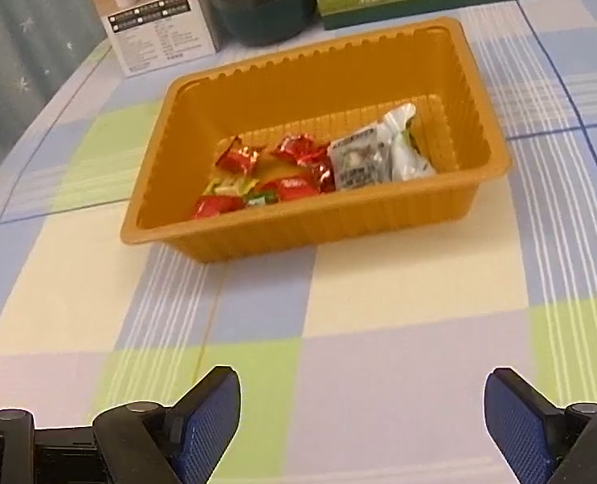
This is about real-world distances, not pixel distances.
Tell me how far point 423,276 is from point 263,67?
25.2cm

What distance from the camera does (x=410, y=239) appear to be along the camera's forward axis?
0.424 m

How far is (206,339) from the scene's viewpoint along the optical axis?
415 mm

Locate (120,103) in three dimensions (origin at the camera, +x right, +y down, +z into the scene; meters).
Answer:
(-0.223, -0.169, 0.711)

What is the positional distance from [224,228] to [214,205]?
0.069m

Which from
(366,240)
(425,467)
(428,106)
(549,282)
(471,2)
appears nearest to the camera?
(425,467)

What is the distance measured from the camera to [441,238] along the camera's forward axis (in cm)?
41.6

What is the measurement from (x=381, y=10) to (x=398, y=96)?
0.198 metres

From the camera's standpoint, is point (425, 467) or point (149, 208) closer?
point (425, 467)

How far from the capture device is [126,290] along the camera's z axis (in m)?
0.474

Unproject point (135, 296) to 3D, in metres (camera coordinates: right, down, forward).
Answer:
(-0.130, 0.043, 0.467)

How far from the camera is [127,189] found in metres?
0.575

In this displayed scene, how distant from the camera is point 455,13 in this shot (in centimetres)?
64.9

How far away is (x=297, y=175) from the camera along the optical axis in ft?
1.626

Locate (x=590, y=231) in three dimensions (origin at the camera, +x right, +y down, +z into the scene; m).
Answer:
(0.199, -0.007, 0.379)

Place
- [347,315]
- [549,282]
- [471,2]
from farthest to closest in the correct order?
1. [471,2]
2. [347,315]
3. [549,282]

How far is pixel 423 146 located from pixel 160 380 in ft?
0.913

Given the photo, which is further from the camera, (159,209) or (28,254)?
(28,254)

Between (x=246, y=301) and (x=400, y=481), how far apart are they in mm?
178

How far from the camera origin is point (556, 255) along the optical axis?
375 mm

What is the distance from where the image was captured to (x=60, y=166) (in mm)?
650

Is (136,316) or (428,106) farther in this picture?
(428,106)

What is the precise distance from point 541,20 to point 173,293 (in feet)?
1.567
